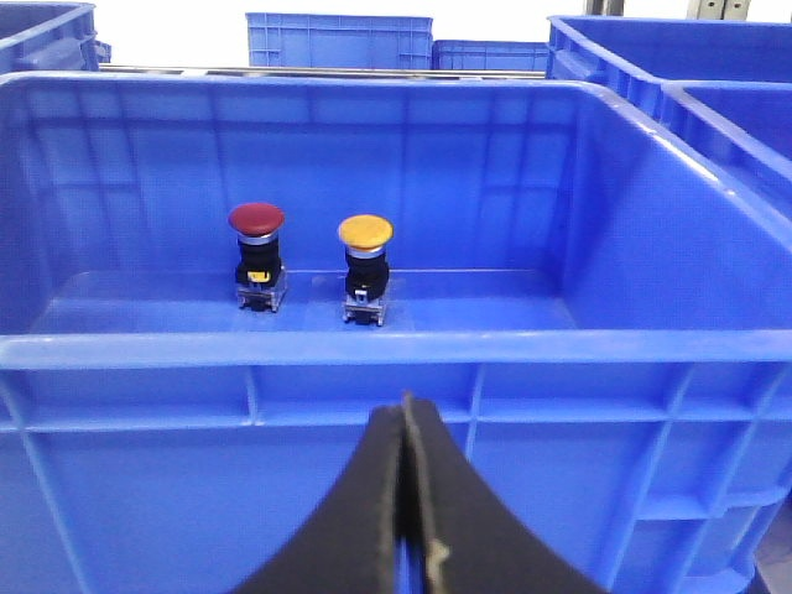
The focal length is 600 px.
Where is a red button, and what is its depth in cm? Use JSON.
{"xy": [256, 219], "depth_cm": 42.2}
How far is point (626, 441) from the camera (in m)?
0.200
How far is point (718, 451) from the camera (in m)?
0.205
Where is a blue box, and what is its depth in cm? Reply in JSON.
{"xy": [281, 40], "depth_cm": 111.3}
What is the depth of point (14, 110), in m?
0.408
